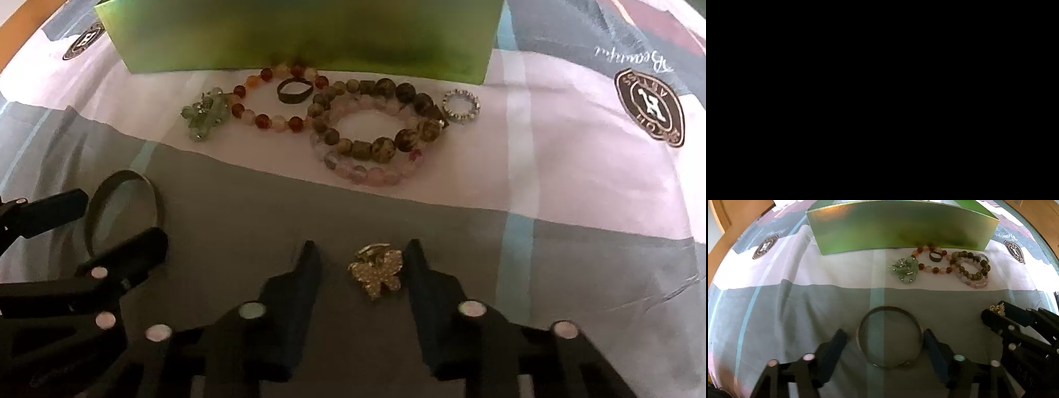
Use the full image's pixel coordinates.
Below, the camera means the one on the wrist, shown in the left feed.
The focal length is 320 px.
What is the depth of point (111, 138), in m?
0.168
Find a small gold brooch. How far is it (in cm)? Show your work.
Pixel: (376, 272)
Edges: (368, 244), (387, 291)
Apparent size = sqrt((387 - 368)^2 + (291 - 244)^2) = 51 px
Real size ≈ 2.0 cm
Depth = focal length * real size / apparent size = 320 * 2.0 / 51 = 12.5 cm
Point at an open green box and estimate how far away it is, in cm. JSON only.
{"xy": [316, 29], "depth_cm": 16.1}
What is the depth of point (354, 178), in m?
0.145
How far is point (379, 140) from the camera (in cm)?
14.8
